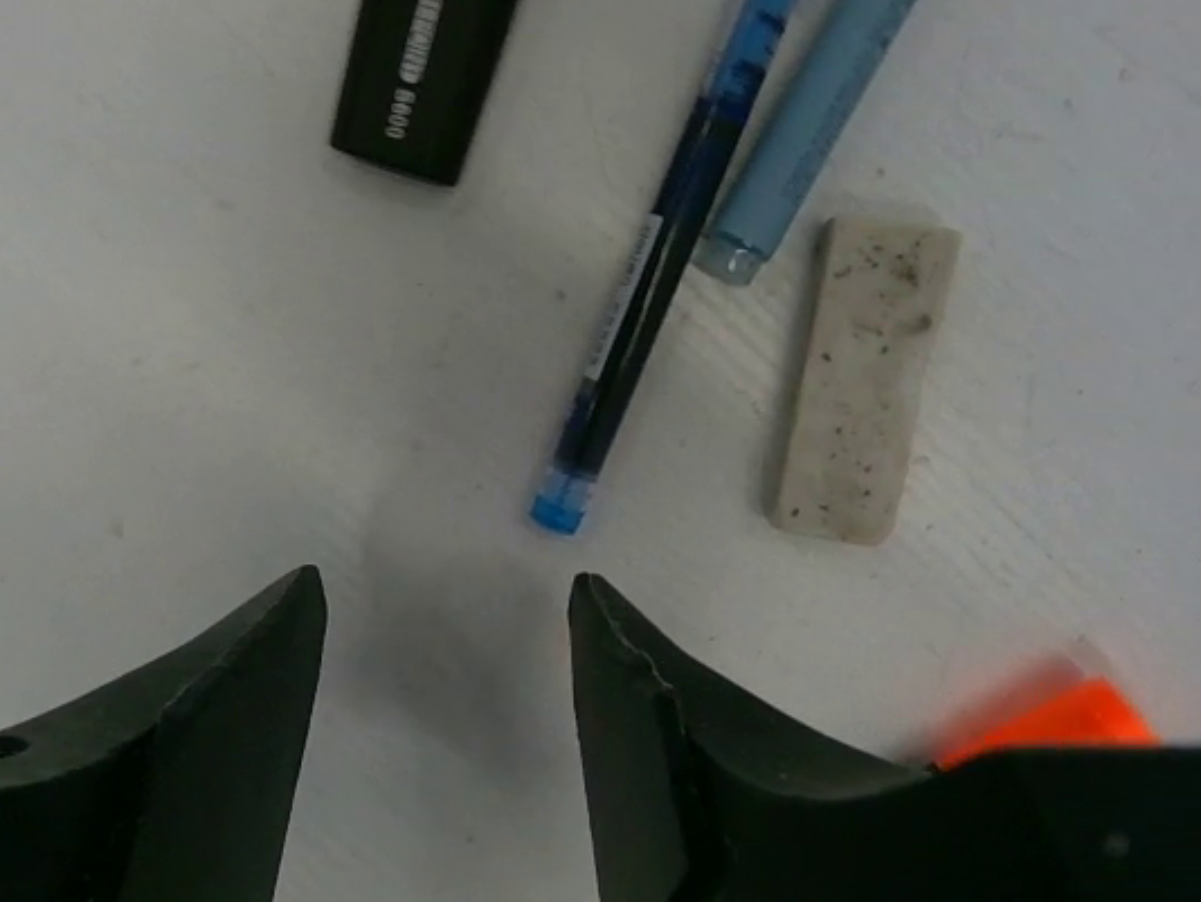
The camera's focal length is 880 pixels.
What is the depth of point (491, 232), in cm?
15.9
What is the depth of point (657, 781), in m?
0.080
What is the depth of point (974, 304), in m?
0.152
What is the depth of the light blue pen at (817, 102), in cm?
15.1
